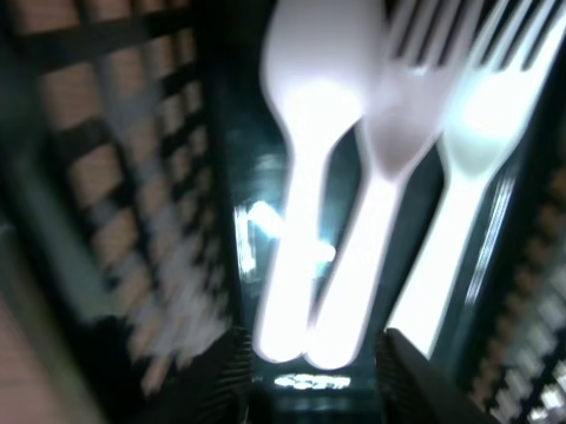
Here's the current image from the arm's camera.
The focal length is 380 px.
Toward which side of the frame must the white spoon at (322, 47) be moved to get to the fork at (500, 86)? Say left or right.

right

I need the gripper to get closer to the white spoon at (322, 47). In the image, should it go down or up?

up

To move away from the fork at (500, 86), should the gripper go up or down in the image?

down

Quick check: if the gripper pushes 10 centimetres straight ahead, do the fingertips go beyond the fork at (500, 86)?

yes

